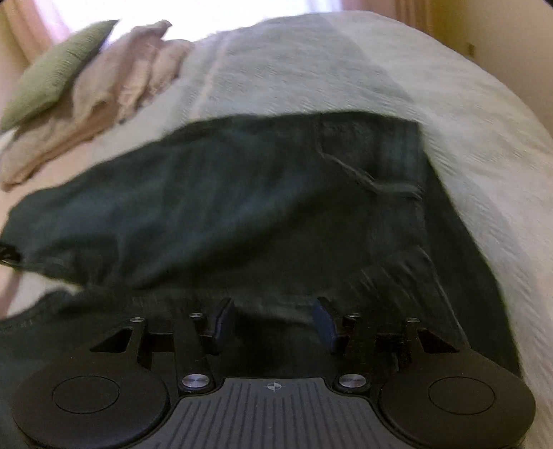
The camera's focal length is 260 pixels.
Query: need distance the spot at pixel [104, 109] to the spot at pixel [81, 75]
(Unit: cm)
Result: ~17.0 cm
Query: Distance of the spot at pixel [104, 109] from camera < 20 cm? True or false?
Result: false
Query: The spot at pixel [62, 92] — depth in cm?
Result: Roughly 47.0 cm from the viewpoint.
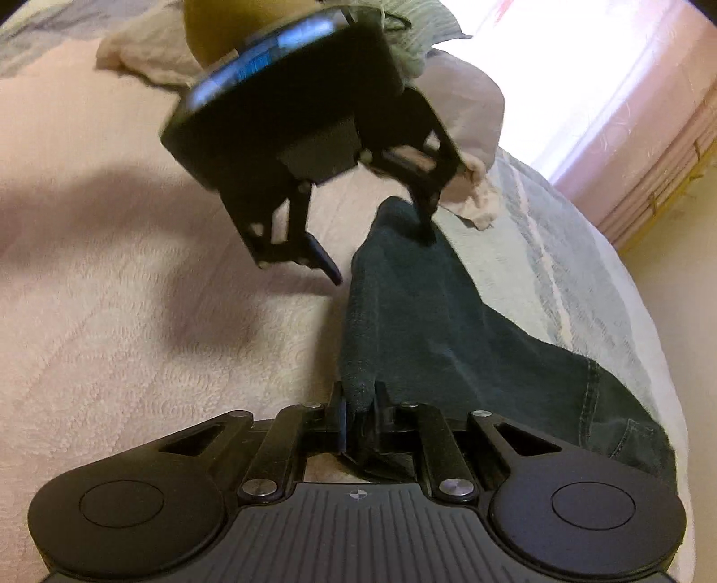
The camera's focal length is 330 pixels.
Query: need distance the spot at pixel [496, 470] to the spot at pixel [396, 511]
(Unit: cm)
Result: ~2.9 cm
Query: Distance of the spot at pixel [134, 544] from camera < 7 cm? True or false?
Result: true
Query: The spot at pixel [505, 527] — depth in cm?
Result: Roughly 4.3 cm from the viewpoint.
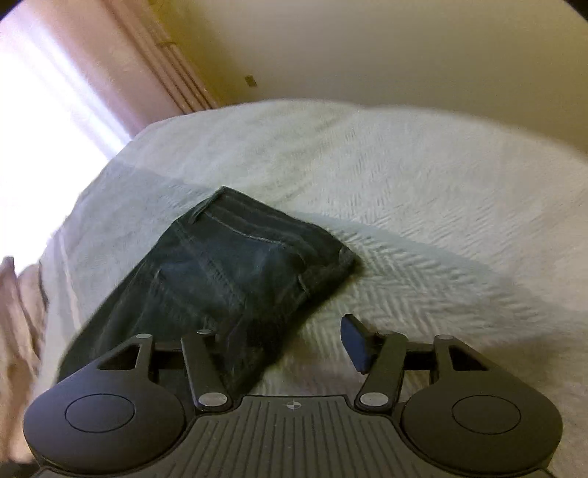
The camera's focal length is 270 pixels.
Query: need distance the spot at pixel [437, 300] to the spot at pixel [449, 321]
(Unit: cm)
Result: ~1.6 cm
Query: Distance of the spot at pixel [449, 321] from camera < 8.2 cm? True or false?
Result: false
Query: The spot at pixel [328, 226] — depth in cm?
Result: Roughly 22.0 cm from the viewpoint.
